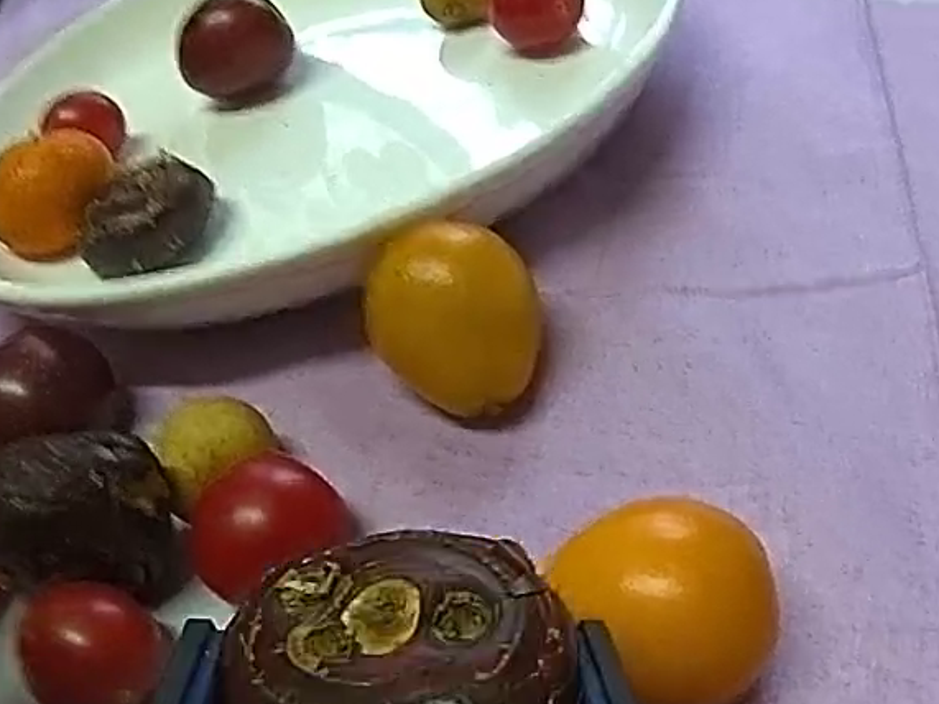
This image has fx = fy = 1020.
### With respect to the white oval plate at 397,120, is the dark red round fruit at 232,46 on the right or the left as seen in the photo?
Left.

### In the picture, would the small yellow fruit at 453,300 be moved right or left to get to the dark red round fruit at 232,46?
Left.

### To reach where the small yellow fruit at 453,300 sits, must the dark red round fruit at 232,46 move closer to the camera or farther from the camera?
Closer.

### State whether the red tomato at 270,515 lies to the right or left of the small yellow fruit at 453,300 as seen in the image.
Left.

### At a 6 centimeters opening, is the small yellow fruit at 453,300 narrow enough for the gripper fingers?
Yes.

